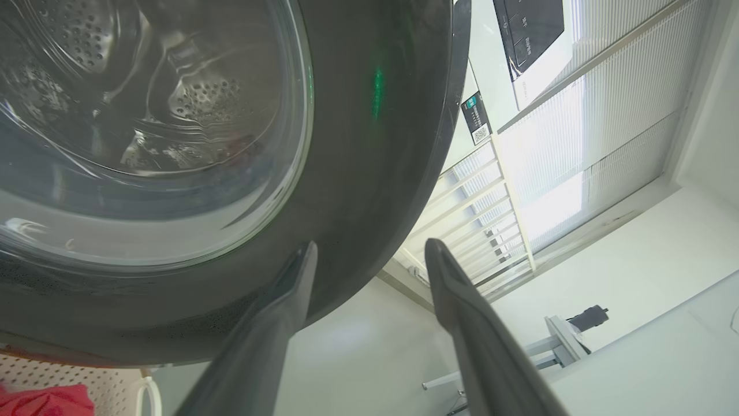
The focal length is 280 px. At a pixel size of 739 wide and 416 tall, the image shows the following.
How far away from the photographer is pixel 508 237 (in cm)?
204.3

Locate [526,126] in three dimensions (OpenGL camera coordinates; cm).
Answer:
(88.0, 42.2, -156.8)

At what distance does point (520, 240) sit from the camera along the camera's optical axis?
209.8 centimetres

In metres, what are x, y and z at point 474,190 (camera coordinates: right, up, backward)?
(0.640, 0.066, -1.710)

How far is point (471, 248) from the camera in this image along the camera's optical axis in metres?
2.043

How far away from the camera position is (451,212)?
1787mm

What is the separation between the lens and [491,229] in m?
1.959

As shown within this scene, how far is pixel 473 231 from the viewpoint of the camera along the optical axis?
76.31 inches

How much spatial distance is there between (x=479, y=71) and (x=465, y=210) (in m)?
1.620

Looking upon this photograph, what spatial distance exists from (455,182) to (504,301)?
50.41 inches

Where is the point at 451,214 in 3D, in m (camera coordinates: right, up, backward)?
(0.523, -0.081, -1.793)

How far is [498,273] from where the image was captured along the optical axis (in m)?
2.303

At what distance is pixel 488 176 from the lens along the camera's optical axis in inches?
65.68

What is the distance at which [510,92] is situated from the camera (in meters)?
0.307

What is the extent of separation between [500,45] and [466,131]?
0.088 meters

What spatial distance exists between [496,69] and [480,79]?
1.9cm
